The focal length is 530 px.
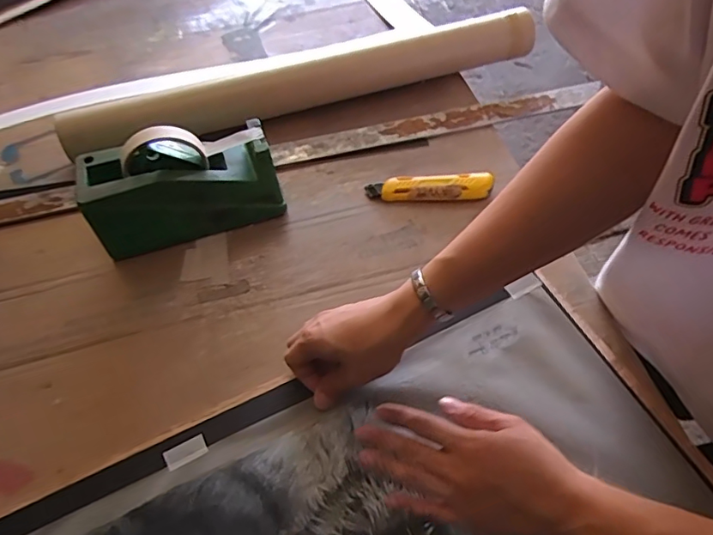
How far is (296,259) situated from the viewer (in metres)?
0.581

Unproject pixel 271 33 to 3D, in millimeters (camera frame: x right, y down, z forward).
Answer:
(-132, -363, 823)

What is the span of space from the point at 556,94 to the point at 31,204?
684 millimetres

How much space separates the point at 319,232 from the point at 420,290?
0.218 meters

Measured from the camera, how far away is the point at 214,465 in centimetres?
45.3

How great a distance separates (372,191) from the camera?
630 millimetres

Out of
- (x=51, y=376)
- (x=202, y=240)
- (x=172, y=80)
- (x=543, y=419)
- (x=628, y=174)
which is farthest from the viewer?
(x=172, y=80)

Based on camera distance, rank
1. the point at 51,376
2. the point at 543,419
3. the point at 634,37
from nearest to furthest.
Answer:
the point at 634,37 < the point at 543,419 < the point at 51,376

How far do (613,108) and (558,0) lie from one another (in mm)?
81

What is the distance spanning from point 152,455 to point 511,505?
302mm

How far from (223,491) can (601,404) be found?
1.112 ft

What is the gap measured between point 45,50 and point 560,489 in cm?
91.5

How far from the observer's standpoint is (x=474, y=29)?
2.372 ft

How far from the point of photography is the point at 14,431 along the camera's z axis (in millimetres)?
488

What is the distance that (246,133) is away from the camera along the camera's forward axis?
564 mm

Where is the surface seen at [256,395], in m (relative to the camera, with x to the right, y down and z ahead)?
(-0.094, 0.120, 0.491)

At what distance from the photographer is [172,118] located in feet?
2.181

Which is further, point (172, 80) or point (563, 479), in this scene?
point (172, 80)

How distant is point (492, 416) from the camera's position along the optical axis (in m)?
0.432

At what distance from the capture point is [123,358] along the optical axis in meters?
0.522

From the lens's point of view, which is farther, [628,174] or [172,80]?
[172,80]

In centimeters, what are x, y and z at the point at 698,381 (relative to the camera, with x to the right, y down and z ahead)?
(30.0, 10.0, 46.5)
